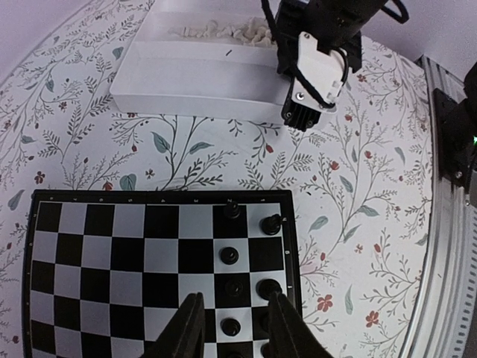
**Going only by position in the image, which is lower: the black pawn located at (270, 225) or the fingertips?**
the fingertips

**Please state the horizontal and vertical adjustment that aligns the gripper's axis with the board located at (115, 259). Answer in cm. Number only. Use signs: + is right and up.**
(-11.2, -7.1)

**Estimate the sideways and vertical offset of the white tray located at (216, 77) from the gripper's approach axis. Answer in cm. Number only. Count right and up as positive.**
(-2.7, 6.6)

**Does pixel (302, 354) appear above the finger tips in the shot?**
no

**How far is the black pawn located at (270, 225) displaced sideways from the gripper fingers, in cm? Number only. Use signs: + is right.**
3.0

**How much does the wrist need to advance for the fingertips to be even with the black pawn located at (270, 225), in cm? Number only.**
12.3

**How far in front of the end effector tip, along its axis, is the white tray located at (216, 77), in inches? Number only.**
10.9

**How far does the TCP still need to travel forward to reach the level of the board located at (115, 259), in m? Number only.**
0.091

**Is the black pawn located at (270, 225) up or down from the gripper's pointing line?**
down

